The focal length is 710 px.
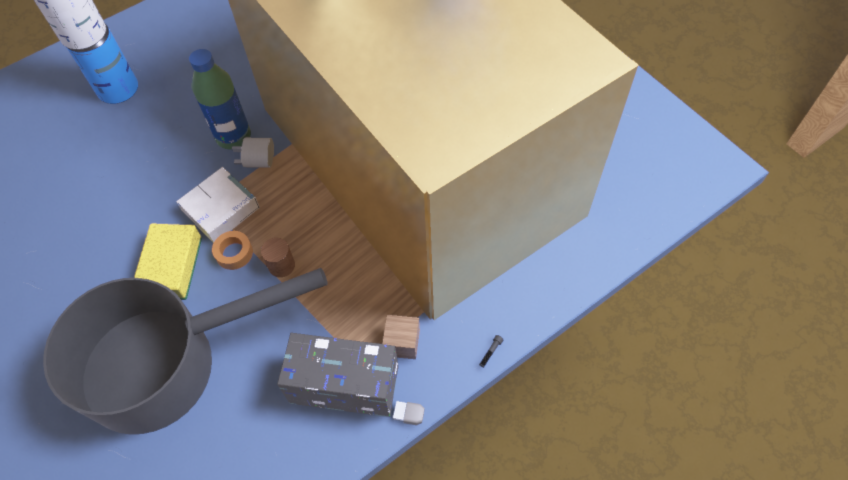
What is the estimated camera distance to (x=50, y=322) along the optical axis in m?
0.945

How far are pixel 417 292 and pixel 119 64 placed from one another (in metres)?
0.590

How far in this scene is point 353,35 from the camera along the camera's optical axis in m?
0.773

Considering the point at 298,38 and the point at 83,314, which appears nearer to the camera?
the point at 298,38

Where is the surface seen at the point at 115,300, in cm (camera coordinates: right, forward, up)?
(-39.1, 89.7, -7.7)

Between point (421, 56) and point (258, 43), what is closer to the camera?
point (421, 56)

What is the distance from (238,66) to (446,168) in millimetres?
619

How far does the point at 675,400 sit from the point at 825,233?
0.678m

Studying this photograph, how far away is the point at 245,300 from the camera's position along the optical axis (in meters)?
0.834

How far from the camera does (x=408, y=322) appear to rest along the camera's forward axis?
88.7 cm

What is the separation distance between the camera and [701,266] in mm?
1919

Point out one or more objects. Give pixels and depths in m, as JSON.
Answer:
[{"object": "box", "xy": [339, 374], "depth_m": 0.819}, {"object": "plug", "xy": [409, 413], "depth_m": 0.857}]

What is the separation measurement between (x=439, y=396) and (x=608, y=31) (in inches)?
71.73

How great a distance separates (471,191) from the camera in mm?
718

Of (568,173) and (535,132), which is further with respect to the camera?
(568,173)

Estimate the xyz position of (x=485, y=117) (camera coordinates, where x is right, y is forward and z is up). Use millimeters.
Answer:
(62, 712, 123)

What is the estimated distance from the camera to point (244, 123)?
1059 mm

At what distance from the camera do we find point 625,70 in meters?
0.737
